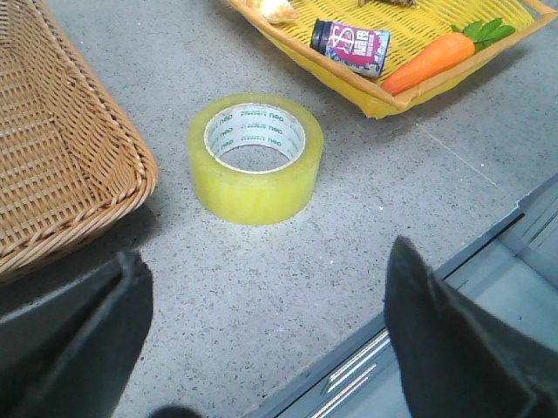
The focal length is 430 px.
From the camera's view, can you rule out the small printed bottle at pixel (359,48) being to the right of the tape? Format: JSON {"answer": "no"}
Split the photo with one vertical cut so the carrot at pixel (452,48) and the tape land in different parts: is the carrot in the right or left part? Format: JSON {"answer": "right"}
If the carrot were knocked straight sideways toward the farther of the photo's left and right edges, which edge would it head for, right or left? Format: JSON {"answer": "left"}
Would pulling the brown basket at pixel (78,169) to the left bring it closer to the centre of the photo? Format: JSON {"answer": "no"}
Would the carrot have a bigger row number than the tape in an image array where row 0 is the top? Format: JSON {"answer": "no"}
